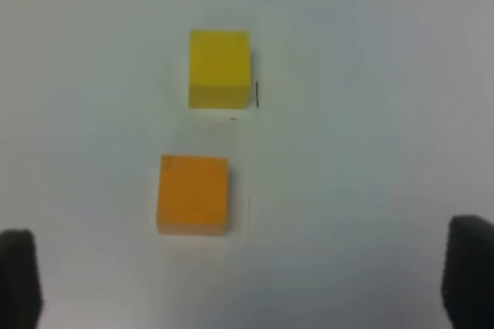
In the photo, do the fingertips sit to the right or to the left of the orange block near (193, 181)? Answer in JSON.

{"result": "right"}

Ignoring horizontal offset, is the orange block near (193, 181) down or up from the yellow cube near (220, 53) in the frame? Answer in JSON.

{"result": "down"}

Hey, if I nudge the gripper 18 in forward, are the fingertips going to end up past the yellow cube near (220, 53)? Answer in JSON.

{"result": true}

